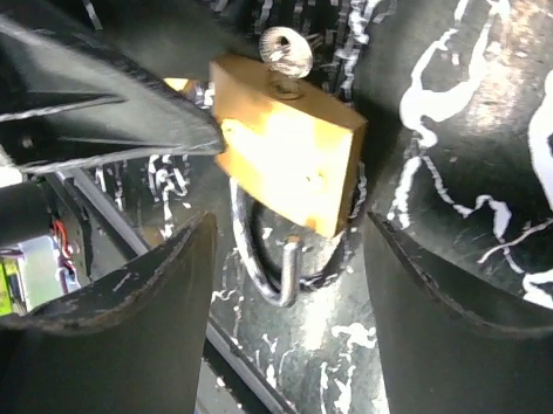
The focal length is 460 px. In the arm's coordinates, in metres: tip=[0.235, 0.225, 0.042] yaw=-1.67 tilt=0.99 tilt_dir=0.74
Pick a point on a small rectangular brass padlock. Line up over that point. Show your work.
Small rectangular brass padlock: pixel (292, 153)
Spot straight below the gripper: (328, 203)
Error right in the image ≈ -0.012 m
Error up in the image ≈ 0.017 m
Image right, in the arm's axes = (cos(yaw), sin(yaw)) = (cos(-1.67), sin(-1.67)) = (-0.099, -0.995)
Image up, in the arm's axes = (-sin(yaw), cos(yaw)) = (0.995, -0.099)
Move = error right × image right + error up × image up = -0.012 × (-0.099, -0.995) + 0.017 × (0.995, -0.099) = (0.018, 0.010) m
Goal = tip + move = (0.235, 0.225) + (0.018, 0.010) = (0.253, 0.235) m
Distance to move = √(0.018² + 0.010²) = 0.021 m
Lined up already (within 0.02 m)? 0.021 ≥ 0.02, so no
